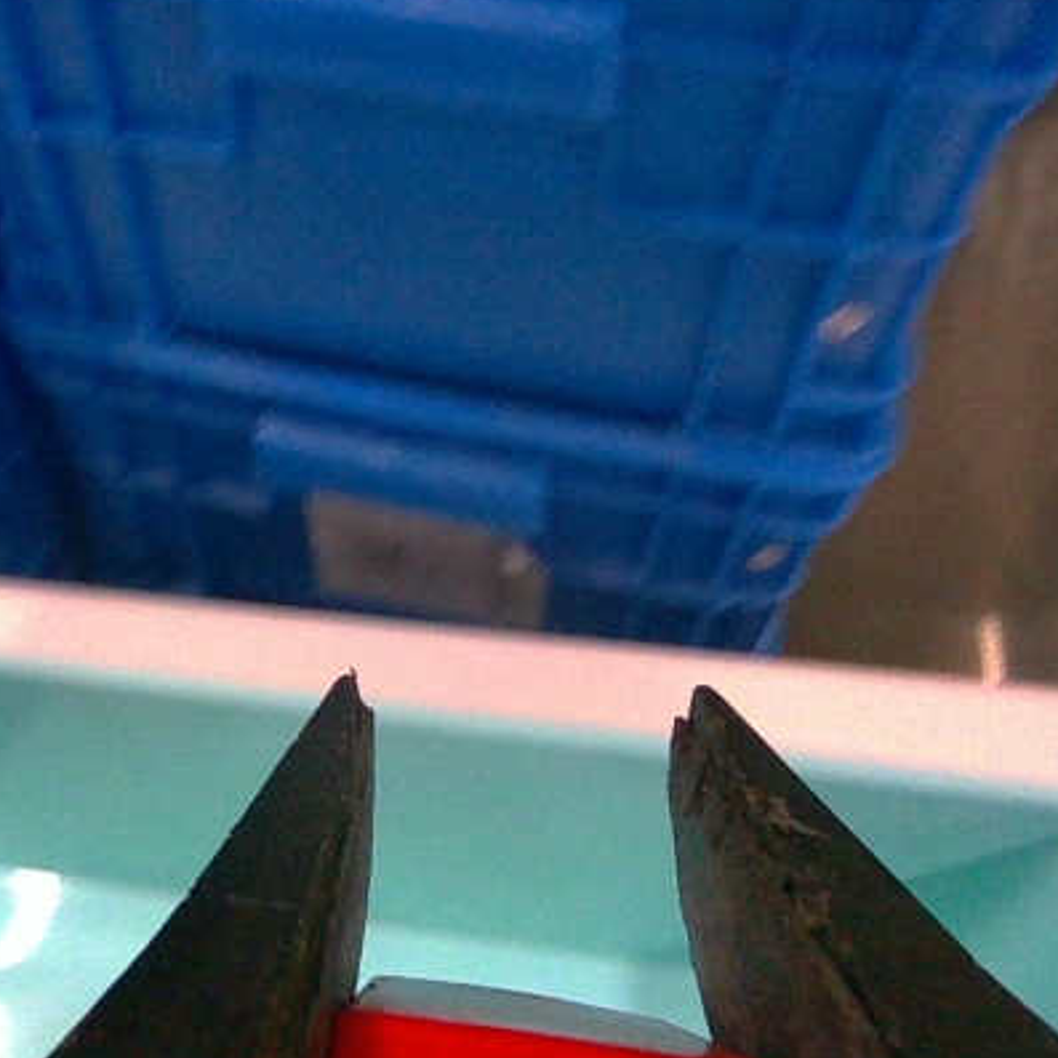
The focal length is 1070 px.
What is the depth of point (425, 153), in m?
0.296
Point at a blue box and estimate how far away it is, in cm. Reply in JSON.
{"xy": [241, 475], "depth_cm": 41.3}
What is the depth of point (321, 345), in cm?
36.5
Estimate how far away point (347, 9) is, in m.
0.260
